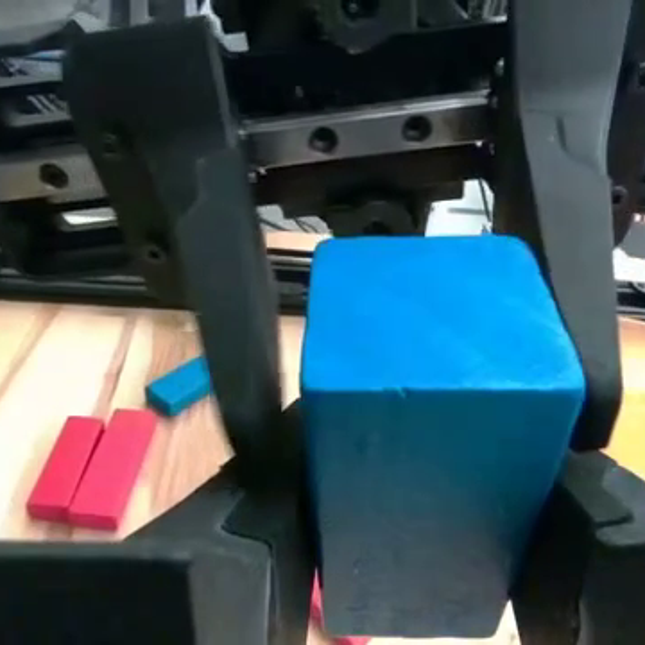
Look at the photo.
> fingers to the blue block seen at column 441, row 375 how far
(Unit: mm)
51 millimeters.
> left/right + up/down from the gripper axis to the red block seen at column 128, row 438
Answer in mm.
Left 150 millimeters, down 154 millimeters.
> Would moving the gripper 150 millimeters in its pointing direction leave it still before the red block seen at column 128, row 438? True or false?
True.
